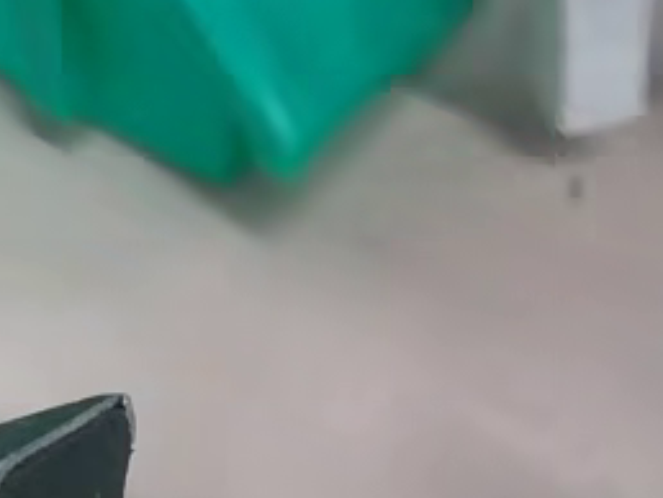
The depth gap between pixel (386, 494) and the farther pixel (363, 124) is 64 mm.
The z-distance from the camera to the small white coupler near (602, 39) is 189 mm.
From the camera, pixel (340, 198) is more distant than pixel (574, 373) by 34 mm.
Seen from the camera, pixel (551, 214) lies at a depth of 181 mm.
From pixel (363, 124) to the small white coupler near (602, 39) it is 48 mm.
